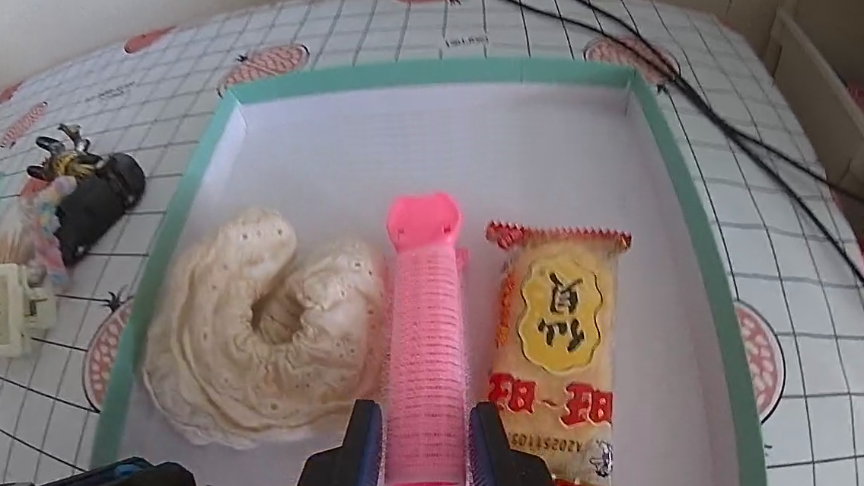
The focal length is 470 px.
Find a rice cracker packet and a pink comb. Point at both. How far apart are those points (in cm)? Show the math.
Rice cracker packet: at (553, 367), depth ≈ 14.0 cm
Pink comb: at (425, 419), depth ≈ 12.7 cm
Offset across the image ≈ 4.1 cm
Depth offset = 14.0 − 12.7 = 1.3 cm
Total distance = √(offset across the image² + depth offset²) = √(4.1² + 1.3²) = 4.3 cm
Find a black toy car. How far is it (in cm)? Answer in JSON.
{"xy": [113, 189], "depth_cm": 22.9}
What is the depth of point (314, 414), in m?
0.14
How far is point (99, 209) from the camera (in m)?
0.23
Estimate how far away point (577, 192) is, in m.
0.21
